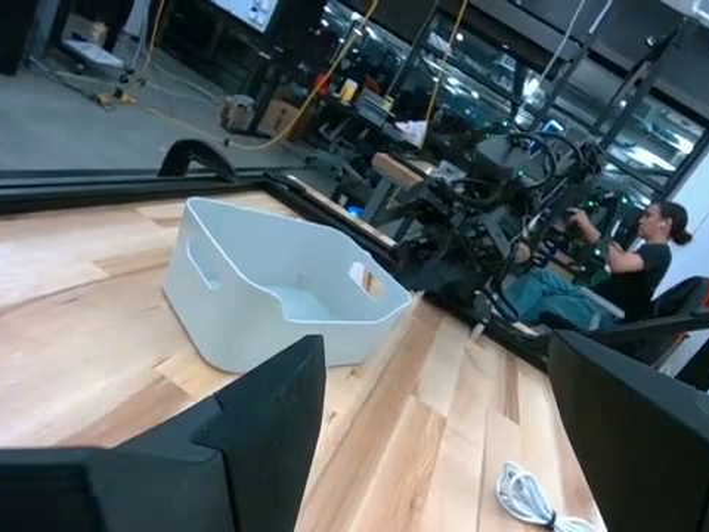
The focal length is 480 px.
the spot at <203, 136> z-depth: 3.88 meters
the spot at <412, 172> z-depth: 2.08 meters
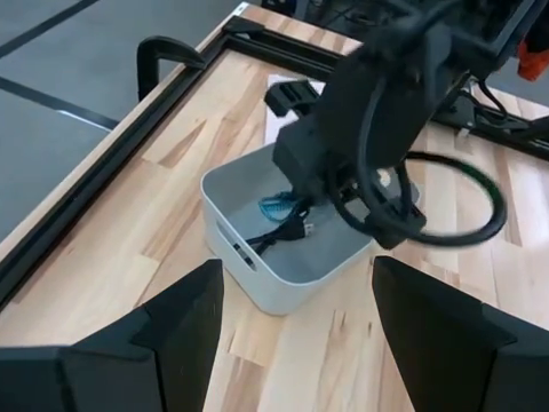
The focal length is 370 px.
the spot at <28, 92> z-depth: 1.66 meters
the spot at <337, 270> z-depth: 0.34 meters
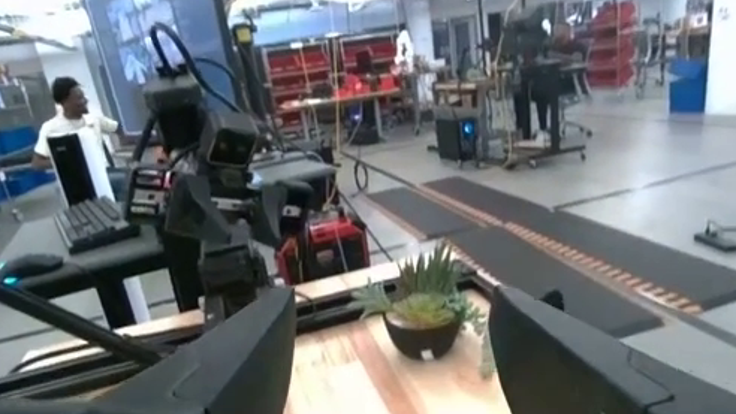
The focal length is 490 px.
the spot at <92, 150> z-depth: 1.71 meters
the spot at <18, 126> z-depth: 4.88 meters
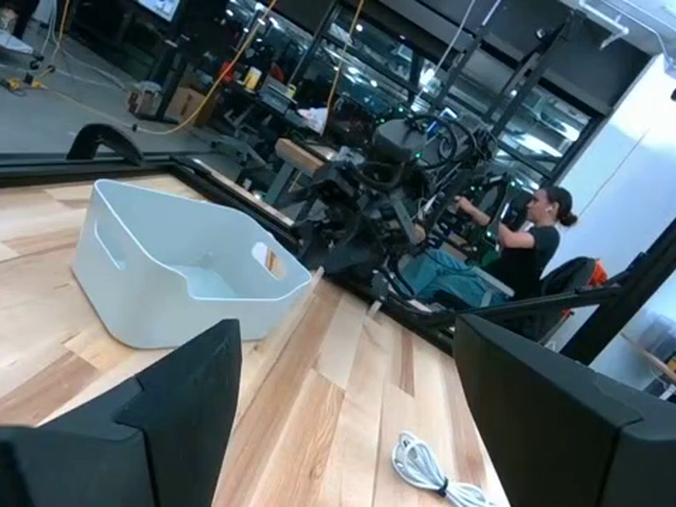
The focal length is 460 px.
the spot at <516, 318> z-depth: 0.79 meters
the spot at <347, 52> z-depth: 4.36 meters
